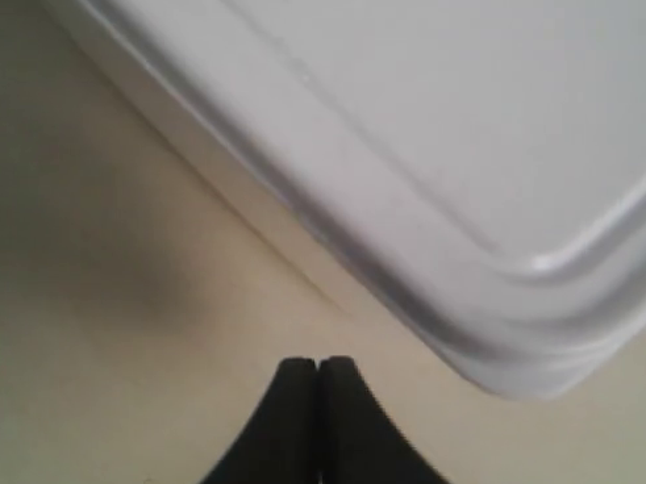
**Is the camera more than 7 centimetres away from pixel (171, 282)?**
Yes.

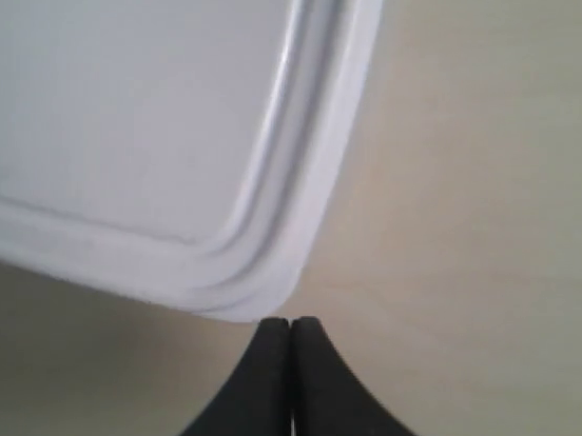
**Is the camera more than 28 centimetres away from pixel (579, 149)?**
No.

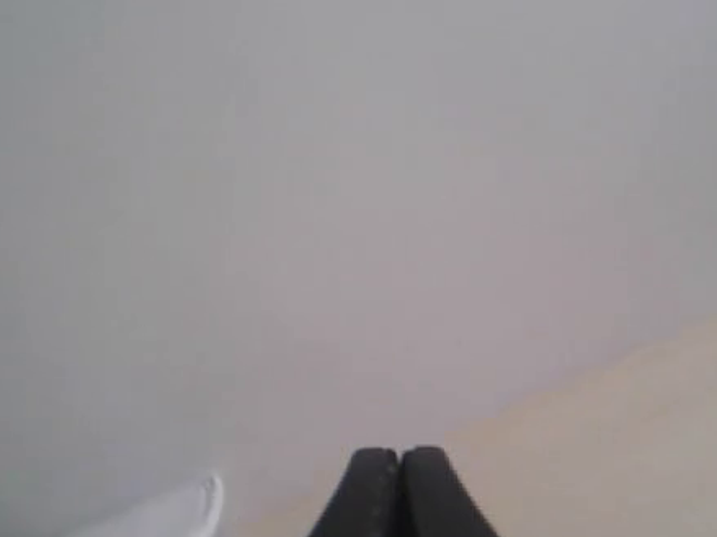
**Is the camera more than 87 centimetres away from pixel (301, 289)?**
No.

